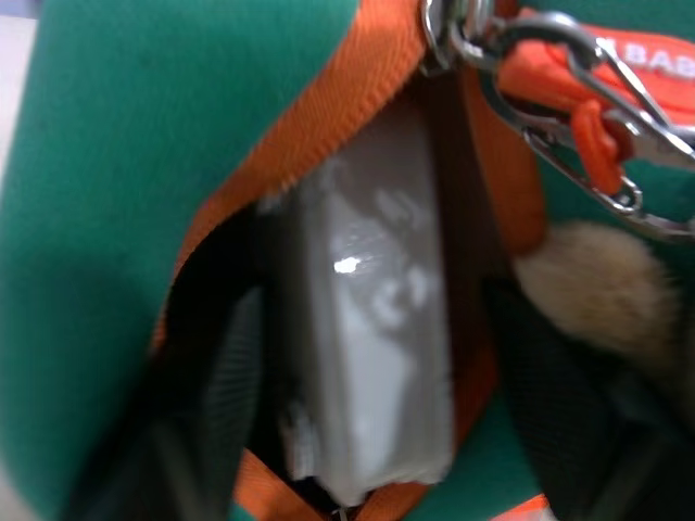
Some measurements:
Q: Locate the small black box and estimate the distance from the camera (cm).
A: can't see any small black box
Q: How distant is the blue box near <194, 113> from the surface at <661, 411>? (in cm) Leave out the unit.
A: not found
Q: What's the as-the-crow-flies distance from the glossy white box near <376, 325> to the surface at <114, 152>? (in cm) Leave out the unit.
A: 5
